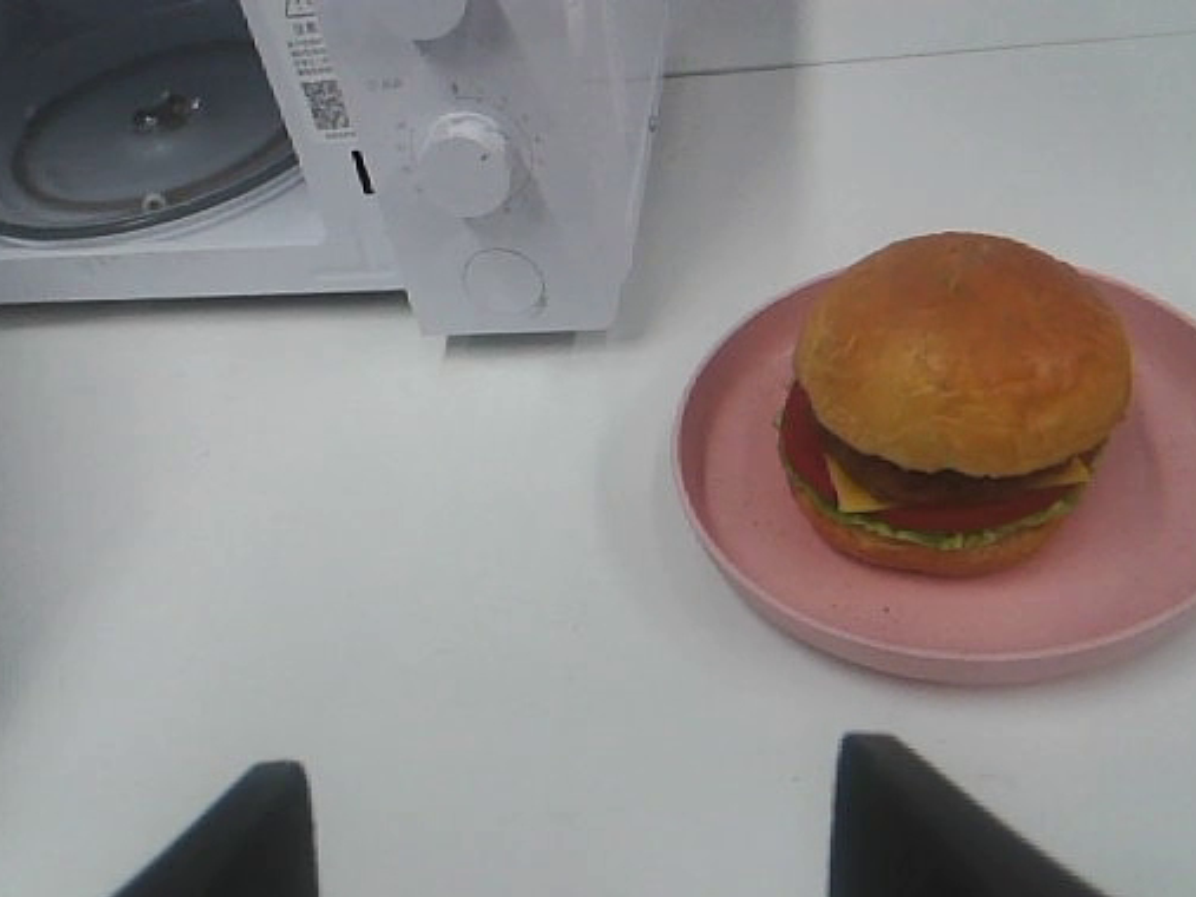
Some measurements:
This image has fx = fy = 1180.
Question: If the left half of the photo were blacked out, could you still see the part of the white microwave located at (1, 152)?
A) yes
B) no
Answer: B

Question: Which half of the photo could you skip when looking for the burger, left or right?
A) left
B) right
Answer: A

